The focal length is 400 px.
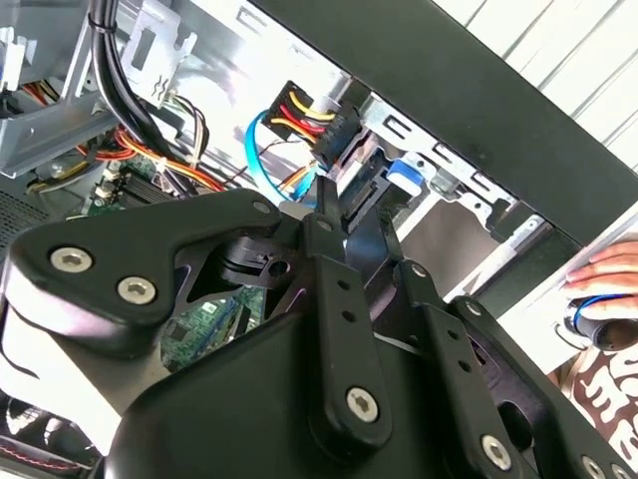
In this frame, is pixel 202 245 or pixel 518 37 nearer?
pixel 202 245

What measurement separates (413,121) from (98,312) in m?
0.138

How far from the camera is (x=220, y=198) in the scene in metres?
0.105

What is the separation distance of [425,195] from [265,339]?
5.58 inches

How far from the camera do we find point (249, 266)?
108 mm

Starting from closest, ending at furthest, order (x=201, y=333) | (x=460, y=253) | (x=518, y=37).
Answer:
(x=460, y=253) → (x=518, y=37) → (x=201, y=333)

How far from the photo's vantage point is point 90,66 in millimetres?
227

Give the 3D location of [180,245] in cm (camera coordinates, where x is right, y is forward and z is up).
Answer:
(-2.9, 8.3, -0.2)

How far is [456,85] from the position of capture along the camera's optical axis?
0.150 m

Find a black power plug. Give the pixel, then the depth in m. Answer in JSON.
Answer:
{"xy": [337, 138], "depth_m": 0.154}

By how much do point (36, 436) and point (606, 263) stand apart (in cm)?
52.9

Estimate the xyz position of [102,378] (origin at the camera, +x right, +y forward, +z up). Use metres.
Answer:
(-0.035, 0.063, -0.023)

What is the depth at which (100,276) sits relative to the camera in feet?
0.218

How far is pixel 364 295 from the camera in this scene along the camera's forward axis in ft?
0.297

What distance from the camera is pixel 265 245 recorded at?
106 mm

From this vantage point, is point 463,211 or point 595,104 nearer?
point 463,211

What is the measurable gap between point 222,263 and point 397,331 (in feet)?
0.166

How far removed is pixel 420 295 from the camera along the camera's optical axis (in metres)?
0.111
